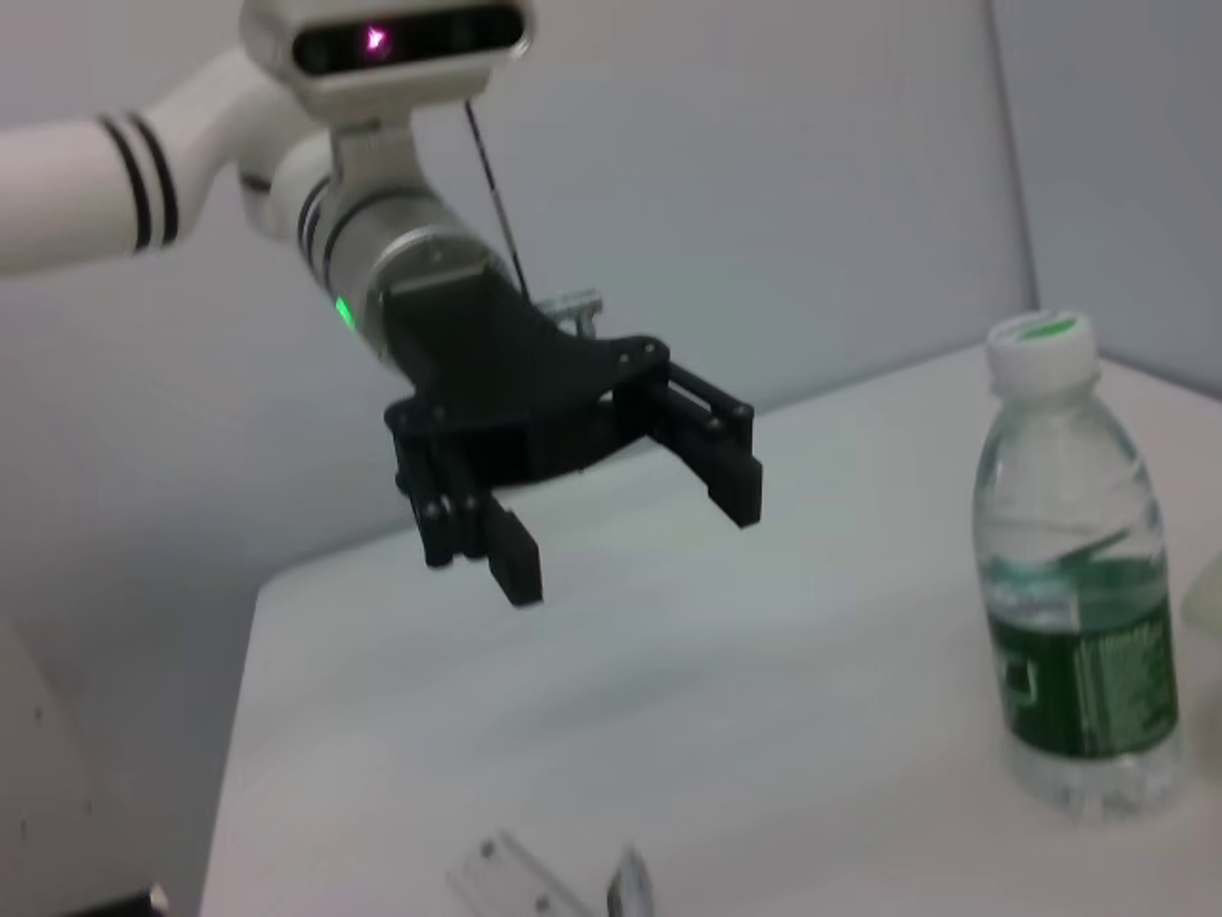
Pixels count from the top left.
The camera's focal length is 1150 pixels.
the bottle @ (1068, 633) depth value: 0.383 m.
the bottle @ (1068, 633) longest visible dimension: 0.180 m.
